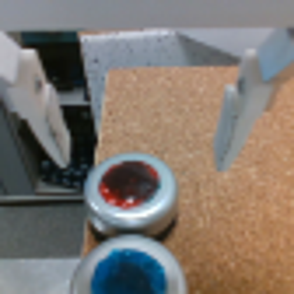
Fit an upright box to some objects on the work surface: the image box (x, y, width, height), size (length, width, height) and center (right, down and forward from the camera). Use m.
- silver blue-topped jar: [84, 154, 94, 80], [0.065, 0.062, 0.040], [-0.012, 0.041, 0.275] m

